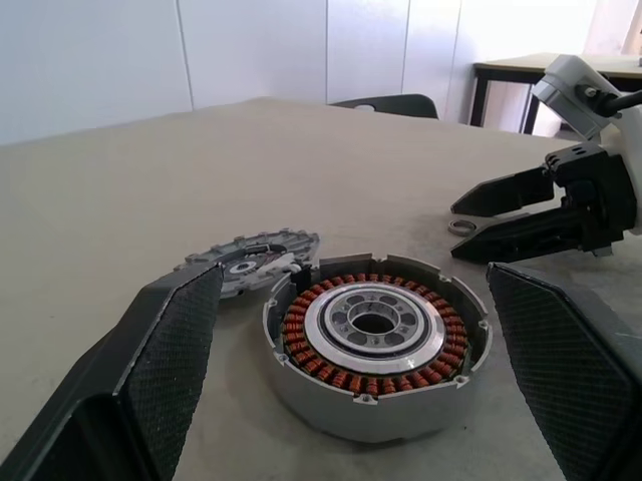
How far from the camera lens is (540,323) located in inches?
3.11

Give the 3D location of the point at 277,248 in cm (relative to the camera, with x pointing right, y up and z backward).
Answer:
(-2.7, -0.3, -24.1)

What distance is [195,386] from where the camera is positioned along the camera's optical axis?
0.269 ft

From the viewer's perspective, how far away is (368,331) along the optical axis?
0.574 feet

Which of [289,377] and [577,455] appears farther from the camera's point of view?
[289,377]

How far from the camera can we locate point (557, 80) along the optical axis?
0.692ft

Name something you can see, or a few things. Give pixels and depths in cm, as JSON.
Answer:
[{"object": "housing", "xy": [376, 341], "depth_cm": 15.6}]

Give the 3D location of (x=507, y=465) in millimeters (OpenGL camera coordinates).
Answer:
(62, -74, -129)

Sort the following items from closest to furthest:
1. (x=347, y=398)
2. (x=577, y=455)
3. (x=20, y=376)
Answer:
(x=577, y=455) < (x=347, y=398) < (x=20, y=376)

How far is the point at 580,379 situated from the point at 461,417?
90mm

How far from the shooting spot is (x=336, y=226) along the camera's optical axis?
28.7 centimetres

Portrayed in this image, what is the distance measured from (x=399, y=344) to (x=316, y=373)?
3.5 cm

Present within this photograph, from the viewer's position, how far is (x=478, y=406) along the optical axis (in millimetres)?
150

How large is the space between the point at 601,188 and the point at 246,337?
0.668ft

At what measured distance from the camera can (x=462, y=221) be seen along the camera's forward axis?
293 mm

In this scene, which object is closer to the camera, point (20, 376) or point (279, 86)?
point (20, 376)

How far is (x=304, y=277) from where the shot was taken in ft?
0.636

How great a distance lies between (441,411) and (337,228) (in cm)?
16.8
